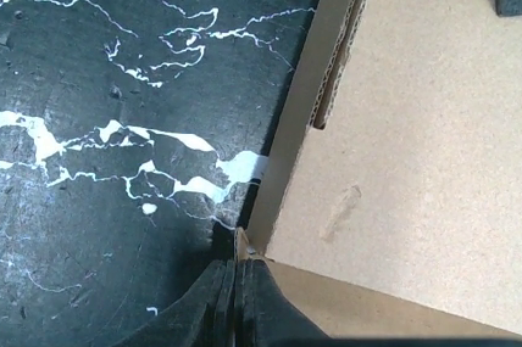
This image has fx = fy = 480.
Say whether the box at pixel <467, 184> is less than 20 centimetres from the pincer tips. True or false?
True.
